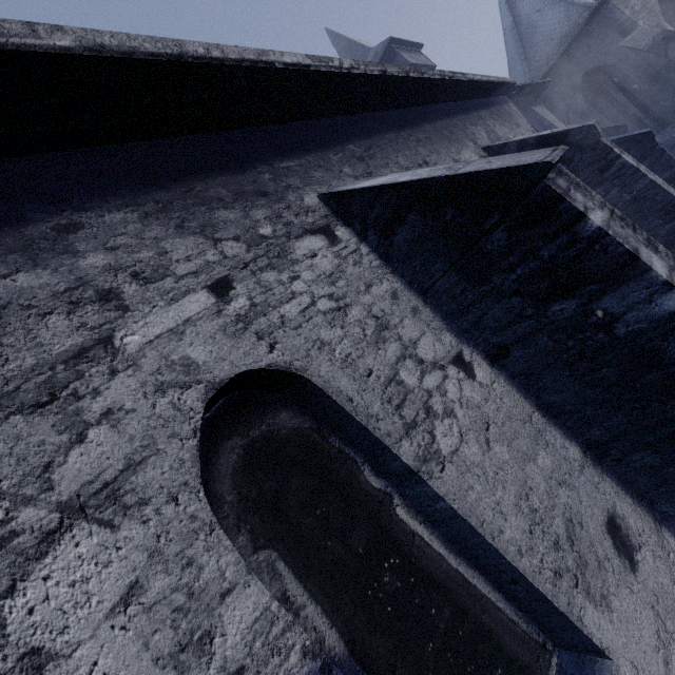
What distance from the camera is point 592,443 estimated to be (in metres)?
2.73

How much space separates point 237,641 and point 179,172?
8.87 feet

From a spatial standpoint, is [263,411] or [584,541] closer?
[263,411]

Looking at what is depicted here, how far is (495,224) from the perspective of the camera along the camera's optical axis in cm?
228

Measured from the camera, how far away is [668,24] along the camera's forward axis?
11.1 meters

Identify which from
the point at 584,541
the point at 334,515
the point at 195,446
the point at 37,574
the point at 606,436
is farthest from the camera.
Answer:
the point at 606,436

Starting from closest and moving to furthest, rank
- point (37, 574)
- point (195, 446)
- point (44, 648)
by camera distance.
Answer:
point (44, 648) < point (37, 574) < point (195, 446)

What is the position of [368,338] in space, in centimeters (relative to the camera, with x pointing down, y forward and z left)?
(0, 237, -22)

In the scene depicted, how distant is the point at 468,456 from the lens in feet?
7.24

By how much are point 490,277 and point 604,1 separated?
16.0m

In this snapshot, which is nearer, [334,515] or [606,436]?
[334,515]

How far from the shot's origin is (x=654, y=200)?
4.89 meters

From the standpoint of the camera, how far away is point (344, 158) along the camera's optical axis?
3547mm

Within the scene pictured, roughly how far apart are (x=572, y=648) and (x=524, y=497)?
0.88 meters

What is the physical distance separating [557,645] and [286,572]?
186 cm

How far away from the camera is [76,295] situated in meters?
1.67

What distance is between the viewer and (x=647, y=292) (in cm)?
202

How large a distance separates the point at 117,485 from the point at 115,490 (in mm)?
20

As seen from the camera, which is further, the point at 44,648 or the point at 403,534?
the point at 403,534

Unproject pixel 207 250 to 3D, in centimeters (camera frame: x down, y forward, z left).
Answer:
(-56, 216, 83)

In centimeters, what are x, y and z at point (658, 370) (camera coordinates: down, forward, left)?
(22, 220, -209)

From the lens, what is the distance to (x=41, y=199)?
1858 mm

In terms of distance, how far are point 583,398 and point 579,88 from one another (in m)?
16.1
